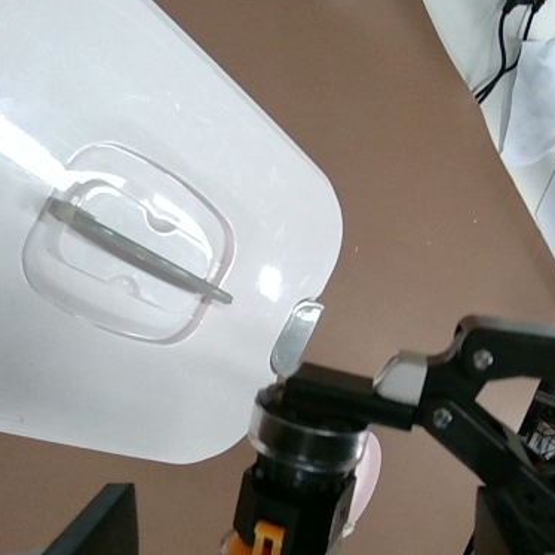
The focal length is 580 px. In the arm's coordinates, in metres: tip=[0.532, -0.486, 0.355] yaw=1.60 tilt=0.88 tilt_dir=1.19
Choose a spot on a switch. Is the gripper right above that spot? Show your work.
Switch: at (297, 509)
Where the gripper would land: (23, 324)
Gap right in the picture ~ 0.011 m
Gap up in the picture ~ -0.013 m
Picture right, in the arm's axes = (cos(yaw), sin(yaw)) = (cos(1.60), sin(1.60)) = (-0.029, 1.000)
Picture up, in the arm's axes = (-sin(yaw), cos(yaw)) = (-1.000, -0.029)
Move = gap right * picture right + gap up * picture up = 0.011 * (-0.029, 1.000) + (-0.013) * (-1.000, -0.029) = (0.013, 0.011) m
New position = tip + move = (0.532, -0.486) + (0.013, 0.011) = (0.545, -0.475) m
Length of the move = sqrt(0.013**2 + 0.011**2) = 0.017 m
Lined up (within 0.02 m)? 0.017 < 0.02, so yes
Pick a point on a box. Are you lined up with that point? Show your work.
Box: at (39, 129)
Where the gripper would land: (23, 324)
Gap right in the picture ~ 0.028 m
Gap up in the picture ~ 0.093 m
Picture right, in the arm's axes = (cos(yaw), sin(yaw)) = (cos(1.60), sin(1.60)) = (-0.029, 1.000)
Picture up, in the arm's axes = (-sin(yaw), cos(yaw)) = (-1.000, -0.029)
Move = gap right * picture right + gap up * picture up = 0.028 * (-0.029, 1.000) + 0.093 * (-1.000, -0.029) = (-0.094, 0.025) m
New position = tip + move = (0.532, -0.486) + (-0.094, 0.025) = (0.438, -0.461) m
Length of the move = sqrt((-0.094)**2 + 0.025**2) = 0.097 m
Lined up (within 0.02 m)? 0.097 >= 0.02, so no
